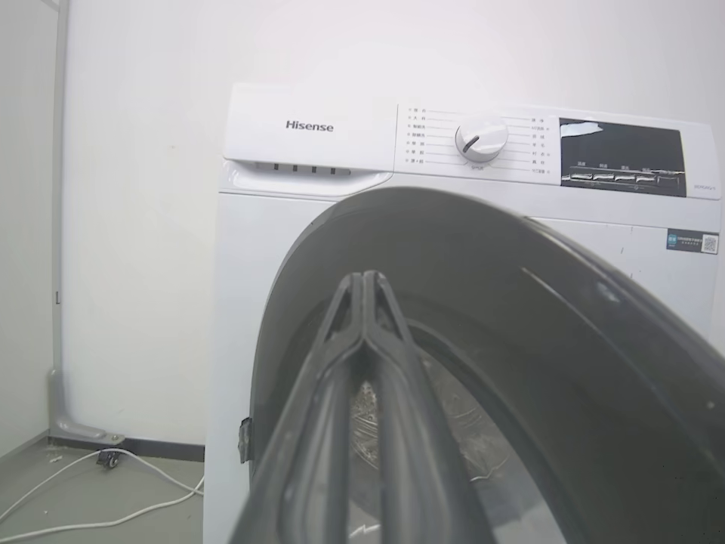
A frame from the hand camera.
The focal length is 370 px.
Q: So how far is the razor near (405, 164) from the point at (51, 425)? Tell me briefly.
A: I can't find the razor in this picture.
Q: Find a control dial. Give the pixel, then the depth in cm.
A: (480, 138), 40.5 cm
